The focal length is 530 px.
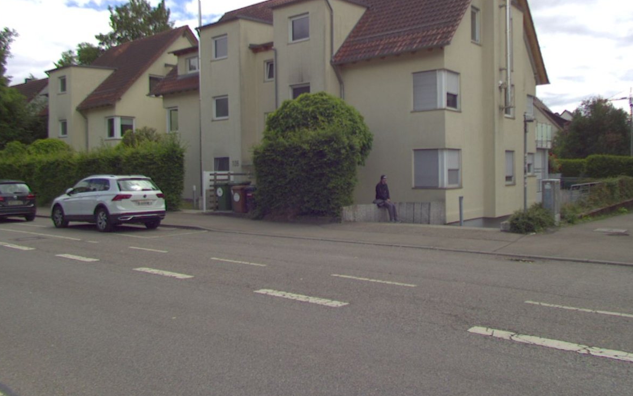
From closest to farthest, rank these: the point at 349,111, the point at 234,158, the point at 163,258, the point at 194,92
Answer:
the point at 163,258, the point at 349,111, the point at 234,158, the point at 194,92

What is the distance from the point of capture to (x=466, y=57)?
66.0ft

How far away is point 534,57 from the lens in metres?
25.7

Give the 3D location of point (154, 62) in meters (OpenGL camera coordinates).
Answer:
(-10.54, 8.57, -34.64)

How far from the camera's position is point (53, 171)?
2720 centimetres

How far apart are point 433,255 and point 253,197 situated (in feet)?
29.1

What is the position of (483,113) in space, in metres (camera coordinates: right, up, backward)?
(6.75, 3.32, -21.32)

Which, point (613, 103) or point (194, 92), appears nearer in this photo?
point (194, 92)

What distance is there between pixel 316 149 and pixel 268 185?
2.38 meters

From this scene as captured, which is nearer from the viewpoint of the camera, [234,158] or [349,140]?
[349,140]

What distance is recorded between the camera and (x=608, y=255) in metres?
9.36

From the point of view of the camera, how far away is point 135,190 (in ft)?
51.9

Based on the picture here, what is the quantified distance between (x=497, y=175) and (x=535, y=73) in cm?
803

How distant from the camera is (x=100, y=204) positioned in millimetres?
15720

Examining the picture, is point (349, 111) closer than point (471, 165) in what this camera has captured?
Yes

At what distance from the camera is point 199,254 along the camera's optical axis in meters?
10.8

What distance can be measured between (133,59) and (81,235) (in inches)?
983

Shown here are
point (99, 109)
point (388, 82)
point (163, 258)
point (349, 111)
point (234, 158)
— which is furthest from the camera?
point (99, 109)

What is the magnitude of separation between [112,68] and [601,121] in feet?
136

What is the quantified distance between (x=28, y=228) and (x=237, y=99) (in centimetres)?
1026

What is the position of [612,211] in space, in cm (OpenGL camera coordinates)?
(1061, -45, -1898)

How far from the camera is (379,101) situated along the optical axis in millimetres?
20524

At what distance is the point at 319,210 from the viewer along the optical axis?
53.4 ft
